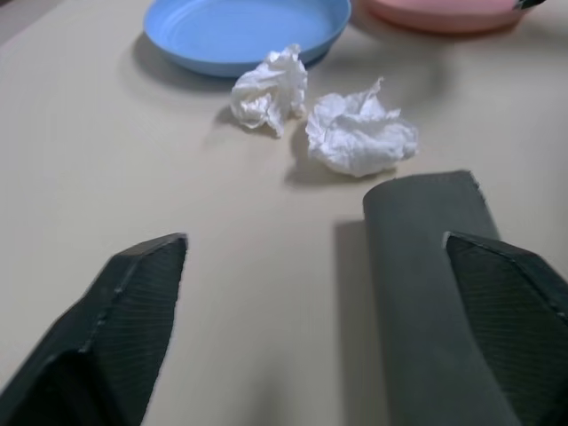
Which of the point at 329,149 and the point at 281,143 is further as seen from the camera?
the point at 281,143

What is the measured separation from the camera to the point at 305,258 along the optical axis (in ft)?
0.596

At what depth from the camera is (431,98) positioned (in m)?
0.254

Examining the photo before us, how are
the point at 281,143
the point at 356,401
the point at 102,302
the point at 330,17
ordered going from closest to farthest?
the point at 102,302 < the point at 356,401 < the point at 281,143 < the point at 330,17

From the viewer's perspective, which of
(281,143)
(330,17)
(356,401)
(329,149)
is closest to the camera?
(356,401)

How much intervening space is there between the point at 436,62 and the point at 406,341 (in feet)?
0.803

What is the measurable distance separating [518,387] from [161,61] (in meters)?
0.338

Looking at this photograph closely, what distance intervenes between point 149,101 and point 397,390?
263mm

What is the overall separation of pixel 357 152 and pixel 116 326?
0.546 feet

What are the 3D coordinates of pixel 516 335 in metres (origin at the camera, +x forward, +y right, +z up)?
(0.069, 0.046, -0.024)

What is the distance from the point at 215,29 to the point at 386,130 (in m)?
0.225

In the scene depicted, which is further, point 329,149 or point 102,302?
point 329,149

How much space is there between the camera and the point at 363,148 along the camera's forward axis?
0.201 meters

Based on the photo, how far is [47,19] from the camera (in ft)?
1.297

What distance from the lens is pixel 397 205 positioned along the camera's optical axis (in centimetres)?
15.8

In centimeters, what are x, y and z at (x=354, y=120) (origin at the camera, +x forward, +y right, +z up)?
(20.6, 4.2, 5.6)

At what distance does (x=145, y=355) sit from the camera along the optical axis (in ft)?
0.230

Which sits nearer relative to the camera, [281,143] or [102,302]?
[102,302]

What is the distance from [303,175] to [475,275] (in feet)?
0.472

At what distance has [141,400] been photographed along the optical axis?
0.068 meters

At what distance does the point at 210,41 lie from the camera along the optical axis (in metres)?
0.322

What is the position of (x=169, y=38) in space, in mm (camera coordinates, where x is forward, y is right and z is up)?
(330, -109, 168)

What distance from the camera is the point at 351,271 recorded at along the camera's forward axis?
176 millimetres
